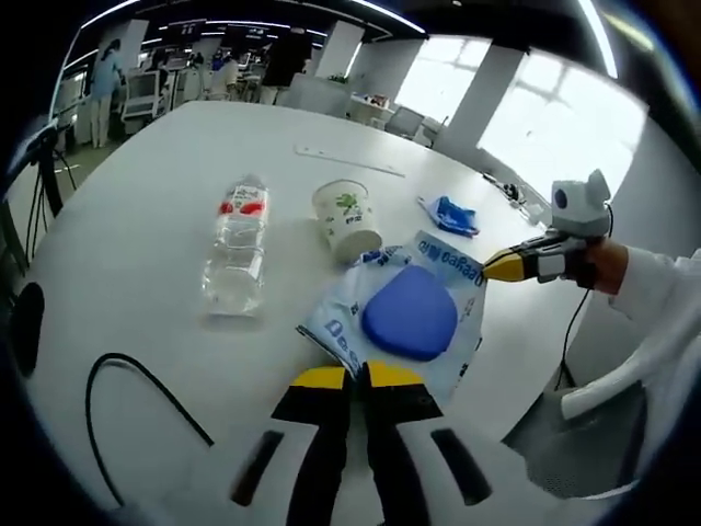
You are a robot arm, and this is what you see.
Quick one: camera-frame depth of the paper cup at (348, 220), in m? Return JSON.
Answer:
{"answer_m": 0.235}
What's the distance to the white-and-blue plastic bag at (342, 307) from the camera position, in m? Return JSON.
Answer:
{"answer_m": 0.144}
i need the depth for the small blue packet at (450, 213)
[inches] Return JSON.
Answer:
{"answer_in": 18.2}
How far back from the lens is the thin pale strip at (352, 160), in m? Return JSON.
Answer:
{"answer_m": 0.523}
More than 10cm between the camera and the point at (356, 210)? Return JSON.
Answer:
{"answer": true}
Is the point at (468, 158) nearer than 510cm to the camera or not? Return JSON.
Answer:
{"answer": true}
